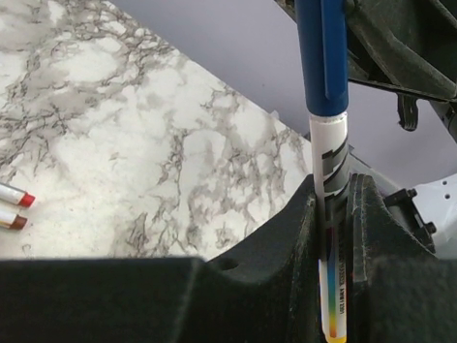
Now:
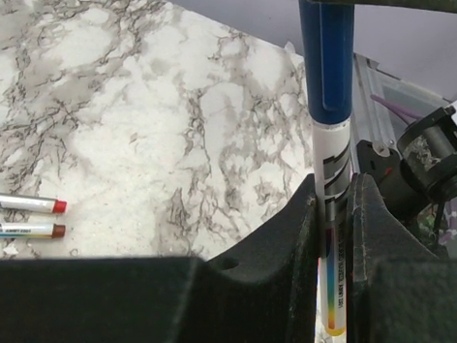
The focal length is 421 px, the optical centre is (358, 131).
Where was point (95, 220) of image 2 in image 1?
[56, 222]
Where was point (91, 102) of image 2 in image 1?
[84, 115]
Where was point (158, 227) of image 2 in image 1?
[115, 244]
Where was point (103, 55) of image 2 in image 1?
[106, 78]
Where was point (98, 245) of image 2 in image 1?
[52, 247]
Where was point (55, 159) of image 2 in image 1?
[35, 156]
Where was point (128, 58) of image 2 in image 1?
[128, 86]
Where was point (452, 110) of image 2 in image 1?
[414, 193]
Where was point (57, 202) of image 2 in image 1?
[26, 196]
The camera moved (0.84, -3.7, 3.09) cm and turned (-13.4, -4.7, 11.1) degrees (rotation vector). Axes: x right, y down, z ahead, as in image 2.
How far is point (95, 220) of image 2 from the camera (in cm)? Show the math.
Match in image 1: (56, 222)
Lens distortion: small
Corrected for the turn = (56, 222) rotated by (13.4, 4.7, -11.1) degrees = (127, 169)
Parallax in y = 169 − 220 = -51 px
Pixels from centre = 169 − 131 = 38 px
Depth = (focal length × move down − pixels from centre × move ahead) ÷ parallax = (421 × (-3.7) − 38 × 3.09) ÷ (-51) = (-1557.7 − 117.42) ÷ (-51) = -1675.12 ÷ (-51) = 32.8 cm
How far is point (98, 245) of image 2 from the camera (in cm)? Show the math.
Match in image 1: (52, 247)
Lens distortion: small
Corrected for the turn = (52, 247) rotated by (13.4, 4.7, -11.1) degrees = (130, 191)
Parallax in y = 191 − 245 = -54 px
Pixels from centre = 191 − 131 = 60 px
Depth = (focal length × move down − pixels from centre × move ahead) ÷ parallax = (421 × (-3.7) − 60 × 3.09) ÷ (-54) = (-1557.7 − 185.4) ÷ (-54) = -1743.1 ÷ (-54) = 32.3 cm
